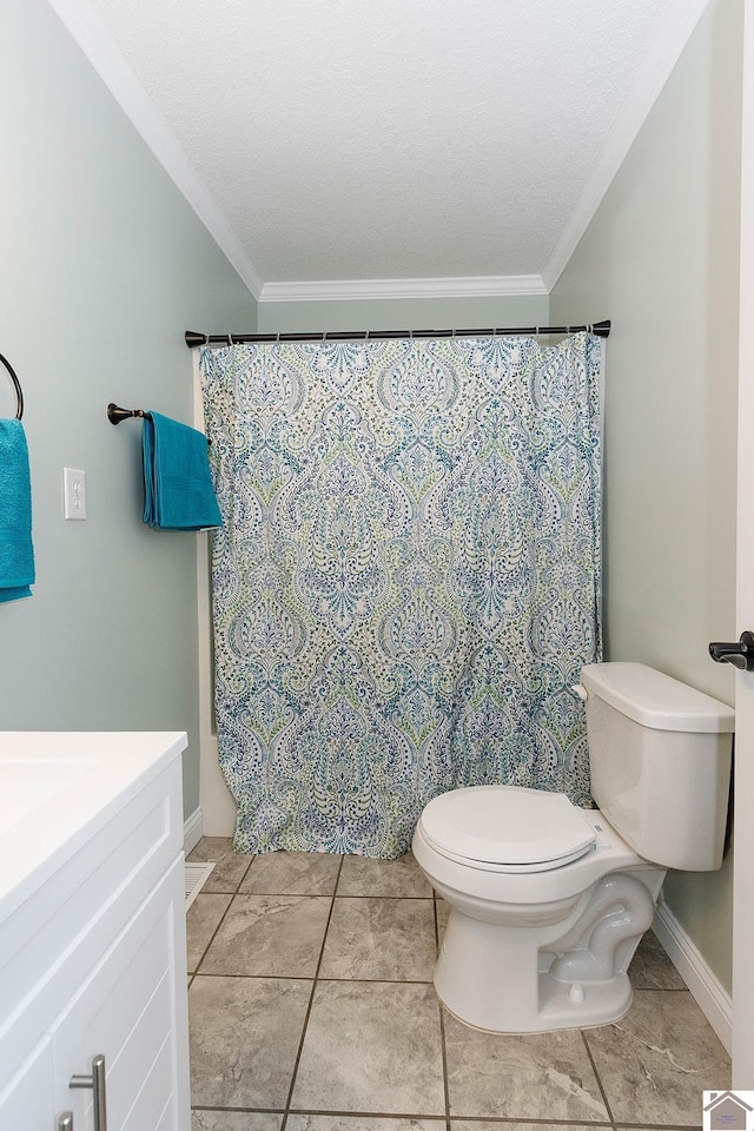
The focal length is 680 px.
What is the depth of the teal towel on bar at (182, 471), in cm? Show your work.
Opposite edges: (169, 418), (171, 531)
Real size: about 33.8 cm
Apparent size = sqrt((171 - 169)^2 + (531 - 418)^2) = 113 px
Distance = focal length * real size / apparent size = 680 * 33.8 / 113 = 203.4 cm
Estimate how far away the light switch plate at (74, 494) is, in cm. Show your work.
Opposite edges: (73, 468), (75, 521)
Real size: about 12.5 cm
Apparent size = sqrt((75 - 73)^2 + (521 - 468)^2) = 53 px
Distance = focal length * real size / apparent size = 680 * 12.5 / 53 = 160.4 cm
